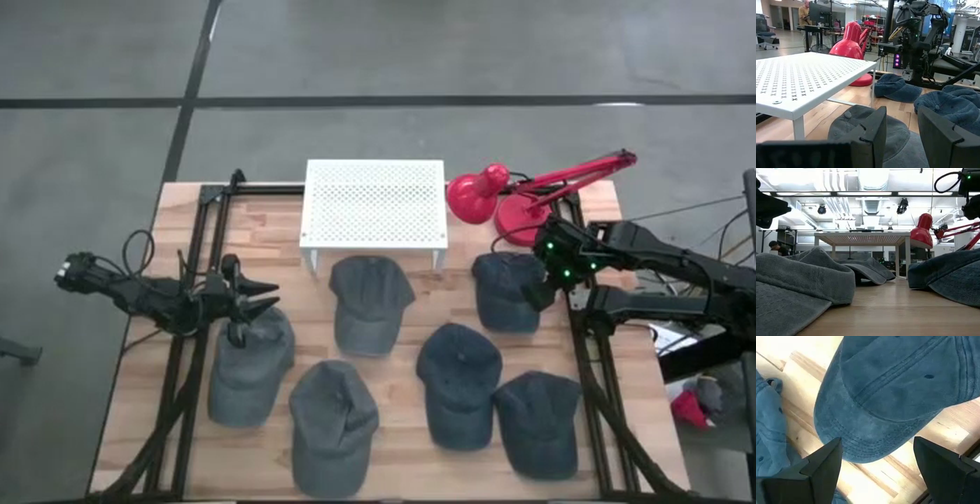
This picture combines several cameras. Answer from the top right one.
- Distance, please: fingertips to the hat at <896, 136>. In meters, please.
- Around 0.198 meters
